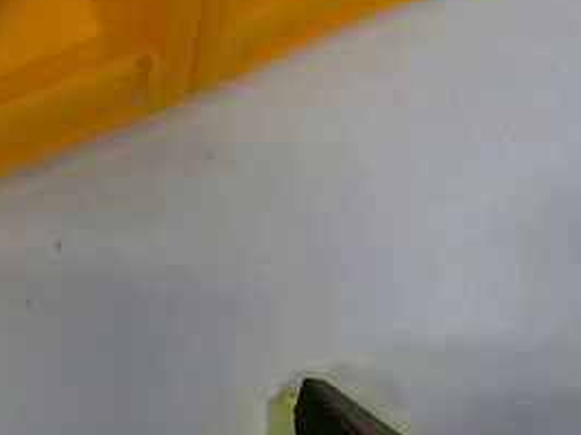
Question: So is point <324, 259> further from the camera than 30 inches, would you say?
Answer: No.

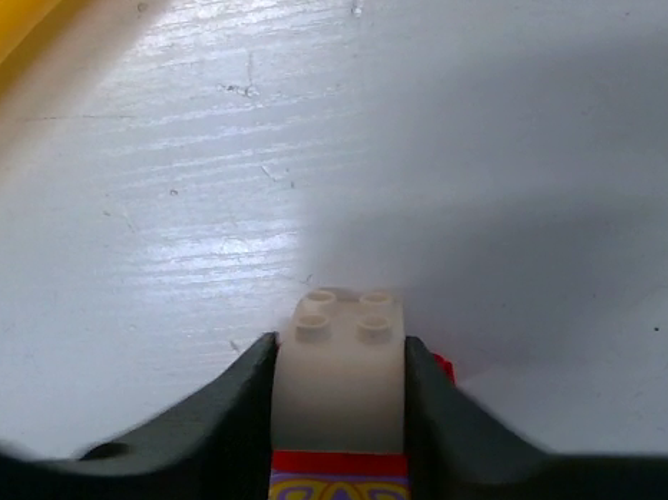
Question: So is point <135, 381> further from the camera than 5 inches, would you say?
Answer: Yes.

